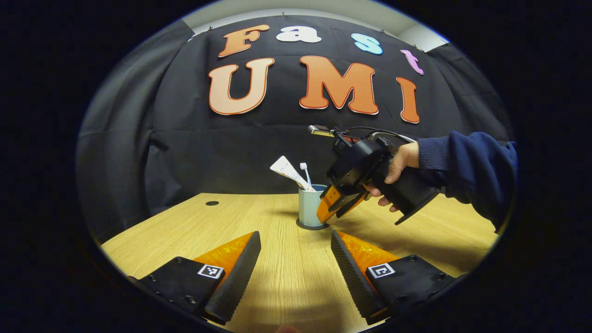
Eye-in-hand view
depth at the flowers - Not in frame
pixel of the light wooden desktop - (194,222)
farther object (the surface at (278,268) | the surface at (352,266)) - The surface at (278,268)
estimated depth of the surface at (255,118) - 52.3 centimeters
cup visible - Yes
